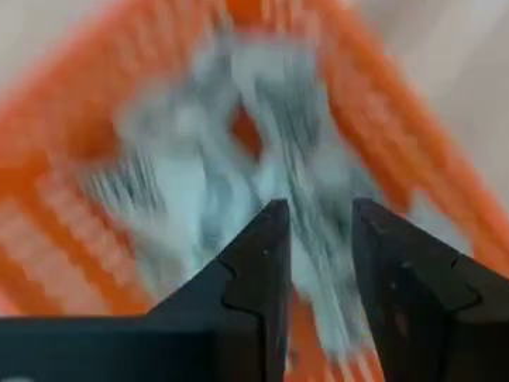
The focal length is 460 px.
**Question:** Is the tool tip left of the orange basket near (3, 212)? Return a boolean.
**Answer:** False

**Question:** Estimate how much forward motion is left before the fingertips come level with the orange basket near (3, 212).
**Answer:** 11 millimetres.

